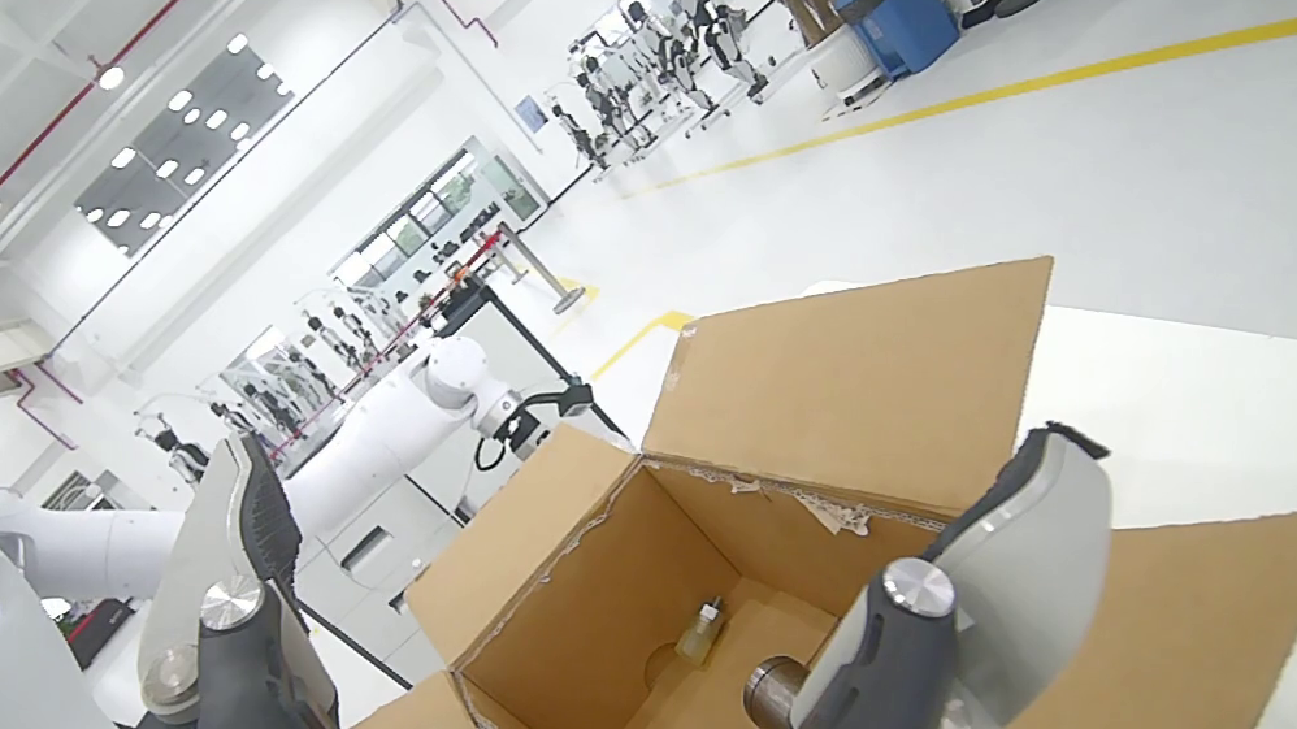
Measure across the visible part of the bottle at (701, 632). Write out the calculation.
Actual size: about 5.4 cm
Endpoints: (687, 660), (718, 600)
Size in the image = sqrt((718 - 687)^2 + (660 - 600)^2) = 68 px
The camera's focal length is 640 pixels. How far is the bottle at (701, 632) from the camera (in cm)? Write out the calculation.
Distance = focal length * actual size / size in the image = 640 * 5.4 / 68 = 50.8 cm
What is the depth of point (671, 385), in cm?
53.8
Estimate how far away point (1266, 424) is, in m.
0.364
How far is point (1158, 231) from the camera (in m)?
1.398
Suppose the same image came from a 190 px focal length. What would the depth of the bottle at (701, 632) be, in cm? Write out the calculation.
Distance = focal length * actual size / size in the image = 190 * 5.4 / 68 = 15.1 cm
